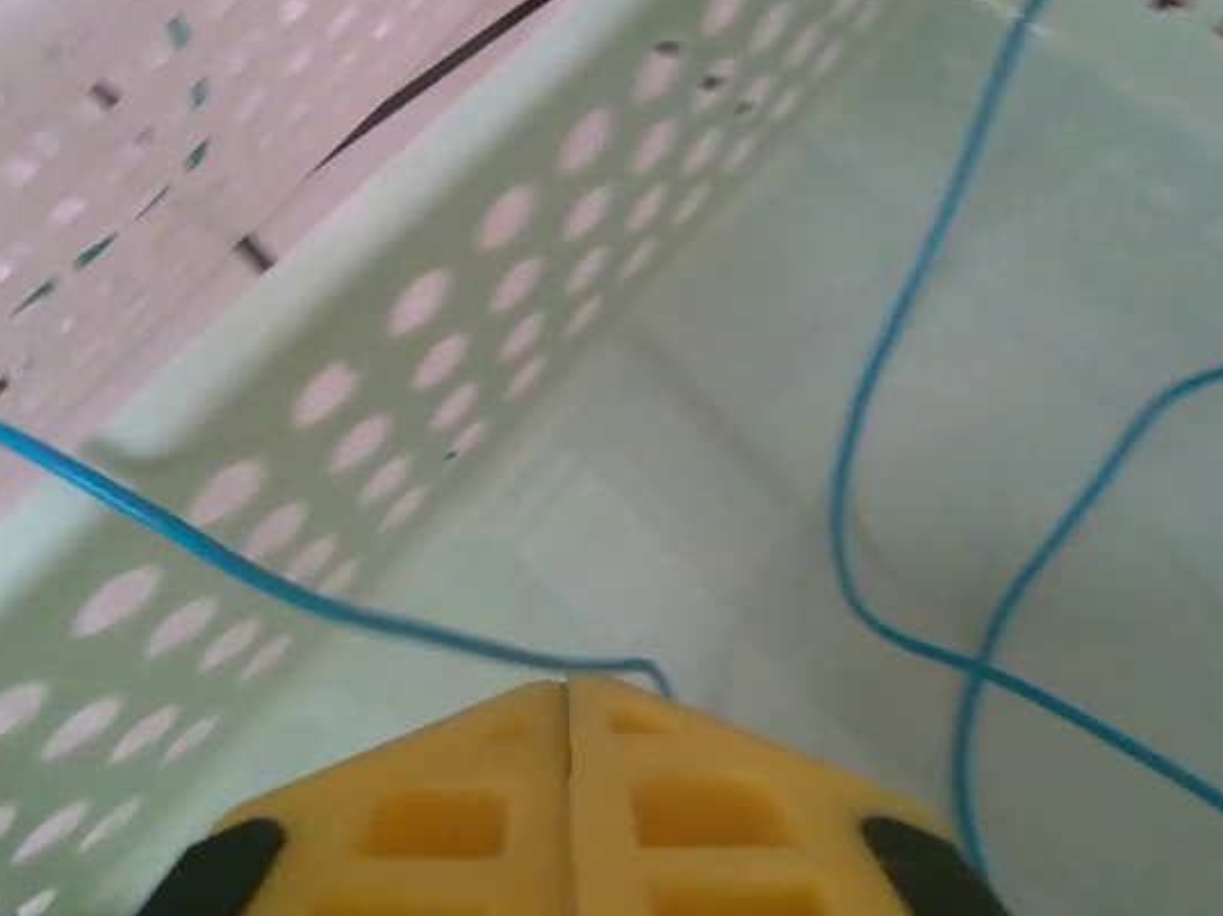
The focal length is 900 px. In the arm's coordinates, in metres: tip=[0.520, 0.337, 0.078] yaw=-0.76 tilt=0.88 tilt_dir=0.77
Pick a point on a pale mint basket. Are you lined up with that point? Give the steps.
Pale mint basket: pixel (529, 404)
Spot straight below the gripper: (552, 754)
Error right in the picture: about -0.004 m
Error up in the picture: about 0.060 m
Picture right, in the arm's axes = (cos(yaw), sin(yaw)) = (cos(-0.76), sin(-0.76)) = (0.725, -0.689)
Picture up, in the arm's axes = (-sin(yaw), cos(yaw)) = (0.689, 0.725)
Move = error right * picture right + error up * picture up = -0.004 * (0.725, -0.689) + 0.060 * (0.689, 0.725) = (0.038, 0.046) m
Target = tip + move = (0.520, 0.337) + (0.038, 0.046) = (0.558, 0.383) m
Distance to move = sqrt(0.038^2 + 0.046^2) = 0.060 m
Lined up (within 0.02 m)? 0.060 >= 0.02, so no
